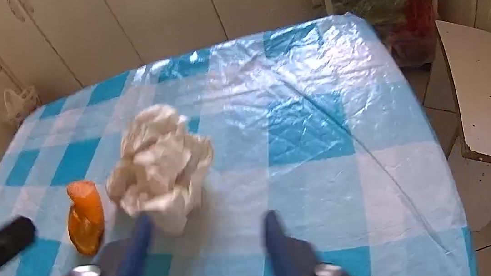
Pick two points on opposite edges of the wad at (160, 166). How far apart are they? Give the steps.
Physical span ≈ 5.9 cm
Opposite edges: (120, 147), (202, 186)
Span in the image = √((202 − 120)² + (186 − 147)²) = 91 px
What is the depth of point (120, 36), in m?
1.062
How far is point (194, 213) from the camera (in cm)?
18.2
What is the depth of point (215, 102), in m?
0.244
